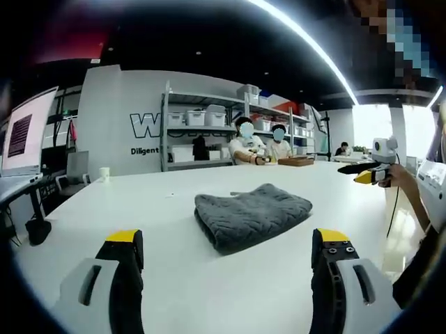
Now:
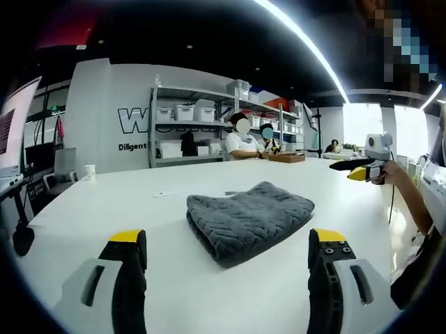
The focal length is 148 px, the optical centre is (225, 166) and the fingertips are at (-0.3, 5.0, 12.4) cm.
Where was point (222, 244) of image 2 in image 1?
[221, 233]
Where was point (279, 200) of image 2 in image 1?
[279, 199]
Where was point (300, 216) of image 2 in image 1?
[296, 214]
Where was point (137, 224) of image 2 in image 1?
[147, 220]
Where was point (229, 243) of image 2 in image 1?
[227, 233]
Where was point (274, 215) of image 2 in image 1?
[271, 212]
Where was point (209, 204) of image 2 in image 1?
[214, 202]
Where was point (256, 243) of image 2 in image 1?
[252, 234]
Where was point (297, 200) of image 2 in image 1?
[295, 199]
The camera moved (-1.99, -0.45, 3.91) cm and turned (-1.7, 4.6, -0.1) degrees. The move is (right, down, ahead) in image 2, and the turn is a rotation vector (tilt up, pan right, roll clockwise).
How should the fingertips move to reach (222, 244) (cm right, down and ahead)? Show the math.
Match in image 1: (221, 233)
Lens distortion: too large to triangulate
Depth by eye ≈ 17.5 cm
Right of the camera ≈ -0.4 cm
Down from the camera ≈ 10.3 cm
Offset = (right, down, depth) − fingertips = (-0.4, 10.3, 17.5) − (-0.3, 5.0, 12.4) = (-0.1, 5.3, 5.1) cm
Between the fingers? no
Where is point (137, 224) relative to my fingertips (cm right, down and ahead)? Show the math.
Match in image 1: (147, 220)
Lens distortion: too large to triangulate
Depth by eye ≈ 25.7 cm
Right of the camera ≈ -18.7 cm
Down from the camera ≈ 12.3 cm
Offset = (right, down, depth) − fingertips = (-18.7, 12.3, 25.7) − (-0.3, 5.0, 12.4) = (-18.4, 7.3, 13.3) cm
Between the fingers? no
